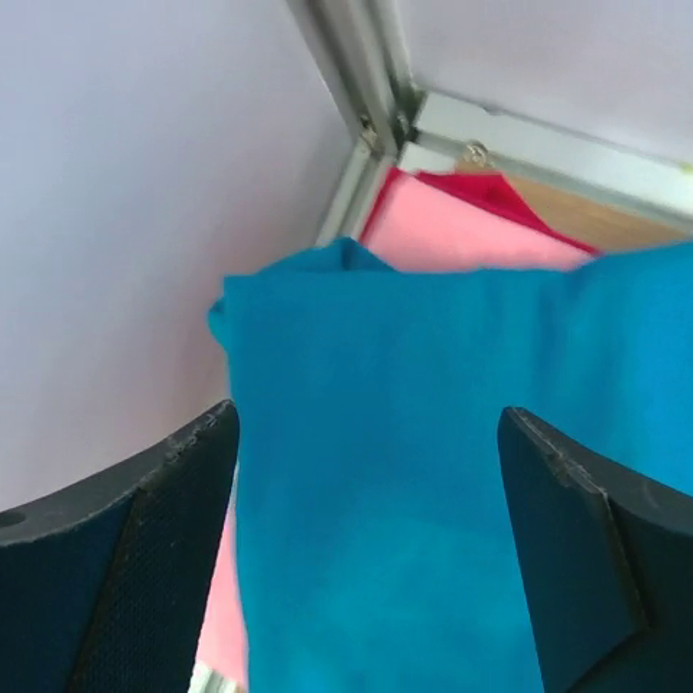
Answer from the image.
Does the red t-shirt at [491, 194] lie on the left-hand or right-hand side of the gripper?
Confirmed: right.
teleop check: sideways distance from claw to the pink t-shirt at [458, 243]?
From here, 3 cm to the right.
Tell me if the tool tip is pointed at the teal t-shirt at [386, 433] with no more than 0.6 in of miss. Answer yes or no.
No
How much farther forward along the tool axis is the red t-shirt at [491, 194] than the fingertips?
About 13 cm.
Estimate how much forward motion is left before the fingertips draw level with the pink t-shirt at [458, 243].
9 cm or so.
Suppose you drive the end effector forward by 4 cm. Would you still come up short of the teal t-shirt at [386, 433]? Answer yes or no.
No
